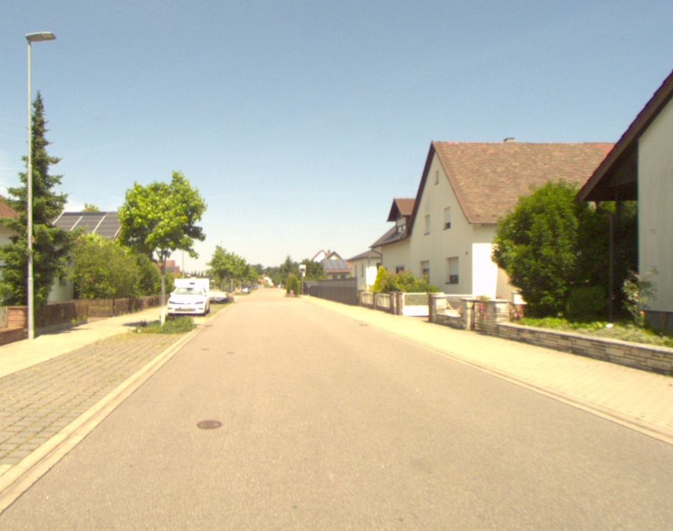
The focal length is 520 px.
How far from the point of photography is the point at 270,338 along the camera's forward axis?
14.0 m

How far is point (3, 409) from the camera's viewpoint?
243 inches

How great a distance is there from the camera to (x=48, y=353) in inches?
429

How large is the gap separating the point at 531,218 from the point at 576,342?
824 centimetres

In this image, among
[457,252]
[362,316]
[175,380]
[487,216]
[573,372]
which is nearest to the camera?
[175,380]

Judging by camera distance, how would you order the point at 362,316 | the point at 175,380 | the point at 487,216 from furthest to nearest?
the point at 487,216, the point at 362,316, the point at 175,380

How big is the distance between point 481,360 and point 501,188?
18603 millimetres

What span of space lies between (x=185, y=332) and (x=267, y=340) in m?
3.77

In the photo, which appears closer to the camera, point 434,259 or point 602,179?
point 602,179

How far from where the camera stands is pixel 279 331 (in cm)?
1598

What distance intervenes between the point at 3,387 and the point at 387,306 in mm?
20701

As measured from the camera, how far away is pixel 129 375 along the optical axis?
877cm

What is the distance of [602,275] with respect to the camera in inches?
788

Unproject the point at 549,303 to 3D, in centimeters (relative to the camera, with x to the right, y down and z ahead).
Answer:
(667, 130, 1856)

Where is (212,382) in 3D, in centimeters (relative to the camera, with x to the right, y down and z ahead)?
(-214, 196, 851)

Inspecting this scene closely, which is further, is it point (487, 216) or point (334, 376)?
point (487, 216)

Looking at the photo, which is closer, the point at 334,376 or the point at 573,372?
the point at 334,376

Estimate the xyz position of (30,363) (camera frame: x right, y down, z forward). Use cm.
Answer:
(-625, 199, 964)

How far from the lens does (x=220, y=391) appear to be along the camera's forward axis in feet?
25.6

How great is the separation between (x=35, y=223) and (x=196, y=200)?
196 inches

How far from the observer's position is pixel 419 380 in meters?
8.63

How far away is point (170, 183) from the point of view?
17.0m

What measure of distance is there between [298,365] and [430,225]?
23.0m
